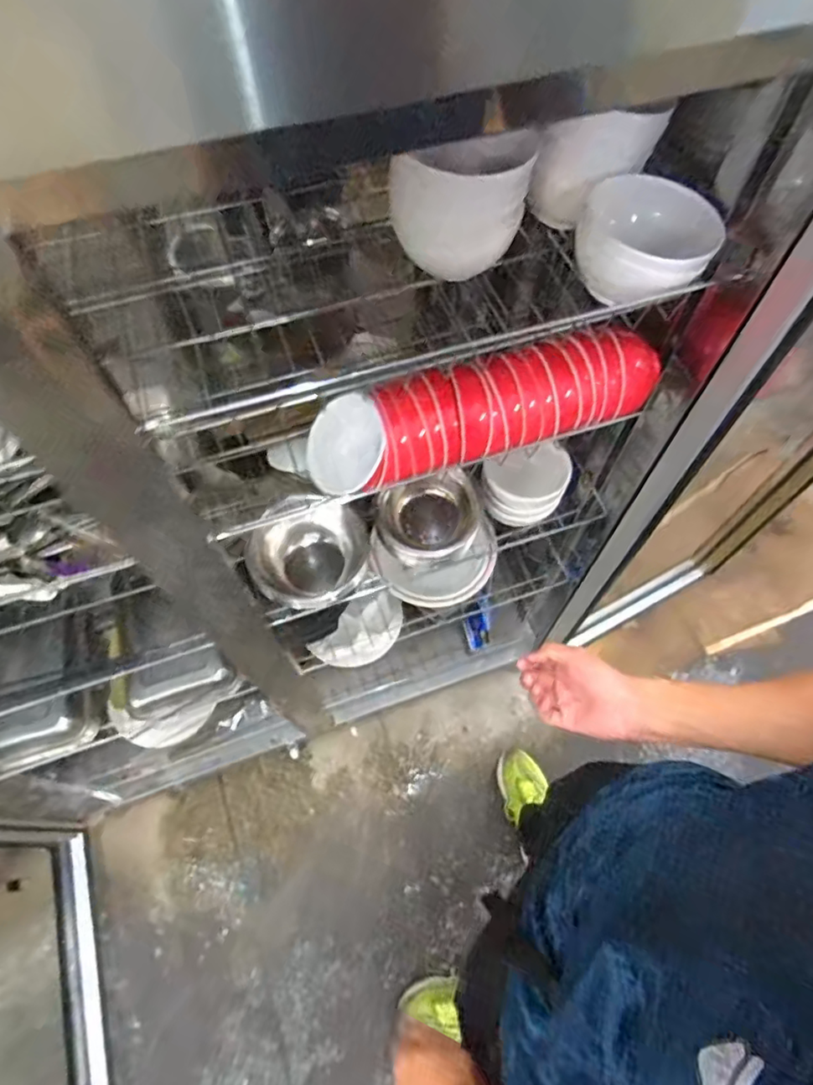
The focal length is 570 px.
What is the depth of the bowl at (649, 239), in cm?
52.2
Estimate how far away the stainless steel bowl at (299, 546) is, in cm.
83.6
